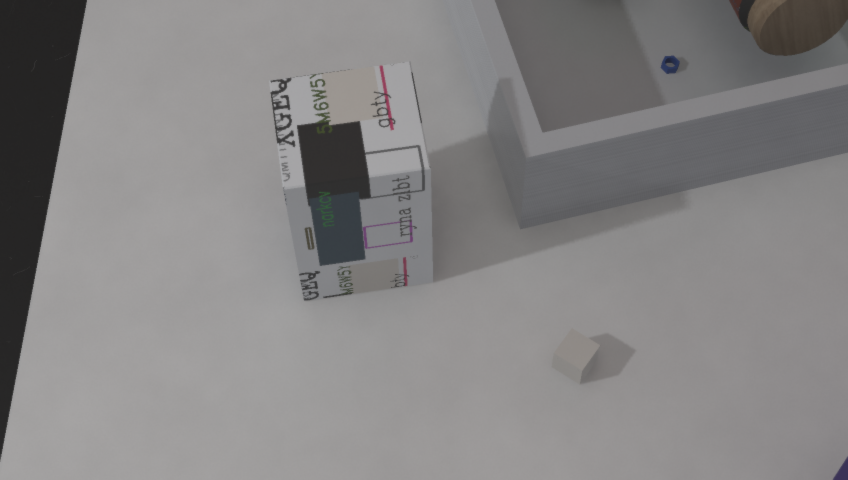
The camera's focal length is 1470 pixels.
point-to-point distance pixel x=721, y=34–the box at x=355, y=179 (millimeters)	298
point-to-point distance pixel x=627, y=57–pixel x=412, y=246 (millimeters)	204
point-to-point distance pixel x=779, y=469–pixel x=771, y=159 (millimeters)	183
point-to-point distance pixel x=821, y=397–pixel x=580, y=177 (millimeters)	173
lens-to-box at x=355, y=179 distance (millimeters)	710
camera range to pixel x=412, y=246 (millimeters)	776
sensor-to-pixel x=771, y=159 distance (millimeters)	837
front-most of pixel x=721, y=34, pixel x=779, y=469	pixel x=779, y=469
